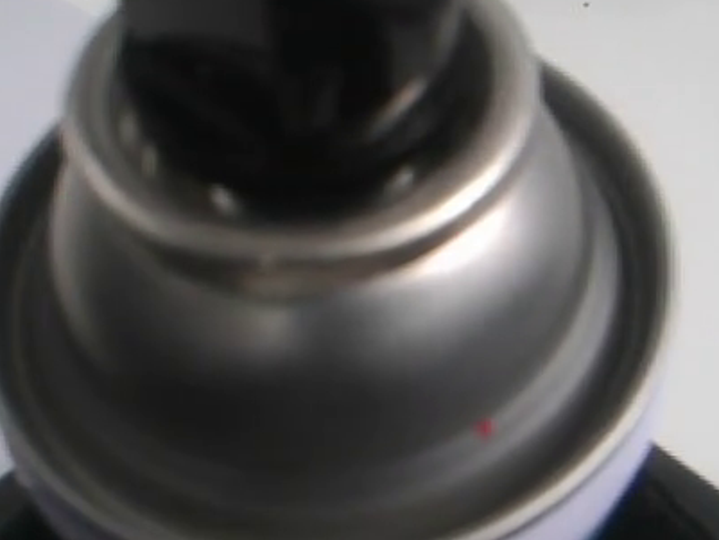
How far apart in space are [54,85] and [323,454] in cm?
34.5

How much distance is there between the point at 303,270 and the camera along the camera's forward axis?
2.74 inches

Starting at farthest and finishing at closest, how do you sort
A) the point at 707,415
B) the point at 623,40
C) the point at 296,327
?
the point at 623,40
the point at 707,415
the point at 296,327

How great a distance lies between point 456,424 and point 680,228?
1.040ft

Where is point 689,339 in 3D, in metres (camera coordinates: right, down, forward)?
(0.123, 0.026, 0.334)

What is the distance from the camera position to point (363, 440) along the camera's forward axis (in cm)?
7.4

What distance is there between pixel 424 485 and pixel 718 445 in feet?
0.866

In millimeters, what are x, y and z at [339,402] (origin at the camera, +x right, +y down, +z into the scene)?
(-2, 11, 73)

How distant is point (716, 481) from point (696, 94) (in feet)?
0.644

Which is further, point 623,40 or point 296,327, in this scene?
point 623,40

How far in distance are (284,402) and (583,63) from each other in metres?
0.384

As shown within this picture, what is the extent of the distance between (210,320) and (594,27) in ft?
1.338

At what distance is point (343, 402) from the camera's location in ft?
0.240

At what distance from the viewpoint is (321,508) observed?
7.5cm

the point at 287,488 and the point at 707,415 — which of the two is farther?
the point at 707,415

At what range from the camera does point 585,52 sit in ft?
1.405

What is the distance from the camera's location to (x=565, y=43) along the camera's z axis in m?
0.431

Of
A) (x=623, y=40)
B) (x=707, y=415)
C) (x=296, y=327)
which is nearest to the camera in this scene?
(x=296, y=327)

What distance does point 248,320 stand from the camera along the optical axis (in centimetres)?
7.2

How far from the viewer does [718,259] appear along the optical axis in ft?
1.178

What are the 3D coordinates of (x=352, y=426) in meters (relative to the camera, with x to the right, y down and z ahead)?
(-0.001, 0.013, 0.074)

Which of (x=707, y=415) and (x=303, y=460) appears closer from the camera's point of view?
(x=303, y=460)

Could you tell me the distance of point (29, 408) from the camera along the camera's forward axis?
8.2cm
